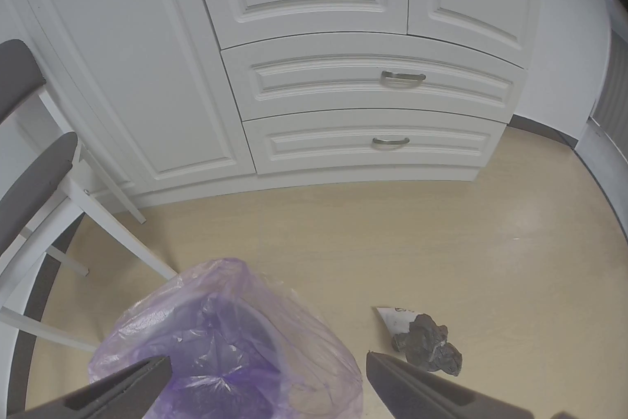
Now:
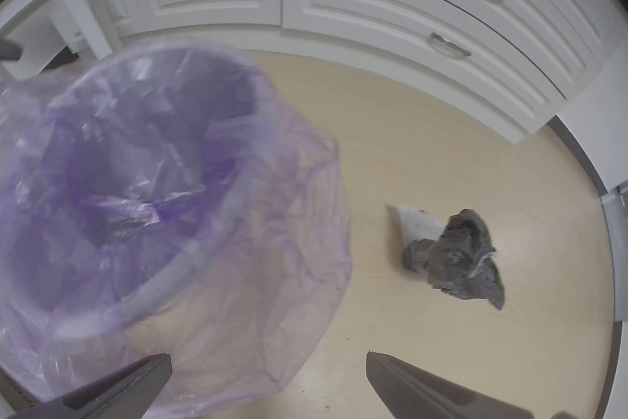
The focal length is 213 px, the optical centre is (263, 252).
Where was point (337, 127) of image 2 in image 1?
[321, 254]
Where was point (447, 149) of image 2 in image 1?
[412, 230]
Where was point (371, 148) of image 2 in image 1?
[351, 263]
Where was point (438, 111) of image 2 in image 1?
[397, 195]
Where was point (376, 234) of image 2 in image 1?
[369, 333]
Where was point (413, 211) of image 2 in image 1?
[390, 312]
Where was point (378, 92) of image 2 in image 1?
[345, 203]
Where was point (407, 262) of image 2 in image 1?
[395, 347]
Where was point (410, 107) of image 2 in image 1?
[373, 205]
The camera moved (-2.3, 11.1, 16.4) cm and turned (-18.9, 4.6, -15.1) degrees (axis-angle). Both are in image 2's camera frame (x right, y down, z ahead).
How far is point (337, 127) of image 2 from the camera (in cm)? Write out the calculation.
In image 1: (321, 254)
Lens distortion: too large to triangulate
Depth by eye ~ 38.2 cm
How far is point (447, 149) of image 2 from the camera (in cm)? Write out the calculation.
In image 1: (412, 230)
Lens distortion: too large to triangulate
Depth by eye ~ 37.0 cm
